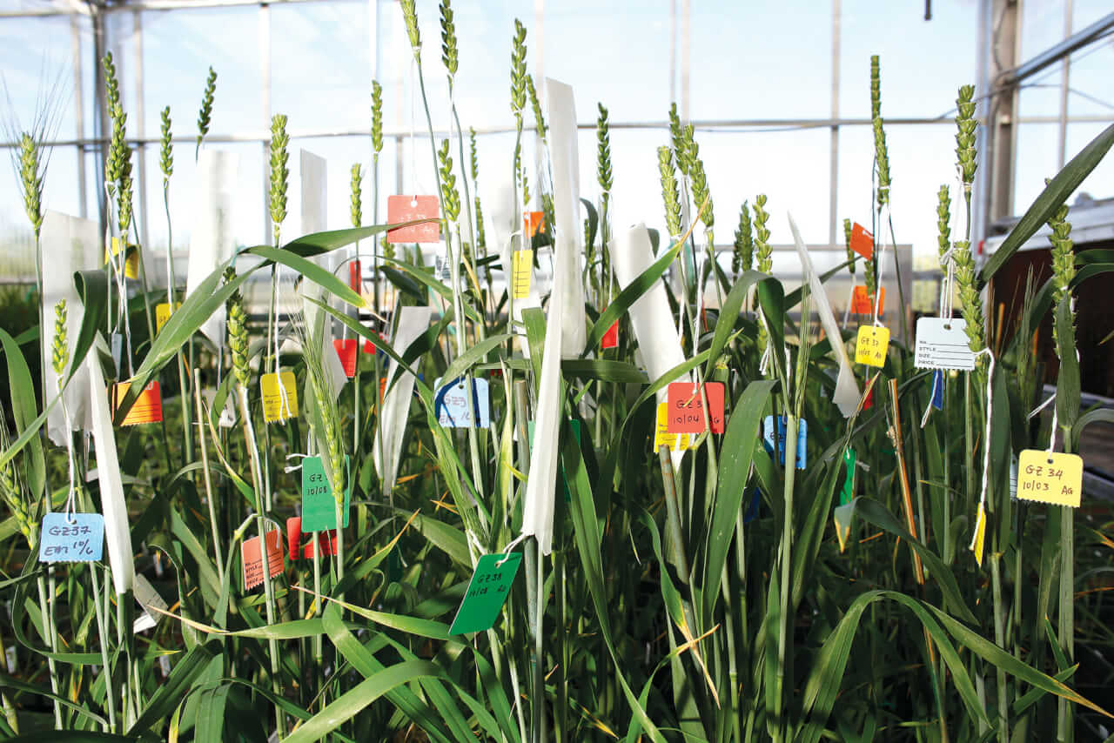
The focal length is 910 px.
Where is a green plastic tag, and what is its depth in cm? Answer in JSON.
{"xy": [486, 592], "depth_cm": 57.5}
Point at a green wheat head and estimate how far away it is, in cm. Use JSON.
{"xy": [278, 170], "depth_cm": 67.7}
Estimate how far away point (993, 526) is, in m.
0.661
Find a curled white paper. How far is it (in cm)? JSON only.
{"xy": [566, 214], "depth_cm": 61.5}
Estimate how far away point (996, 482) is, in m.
0.662
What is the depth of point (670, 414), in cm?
66.1
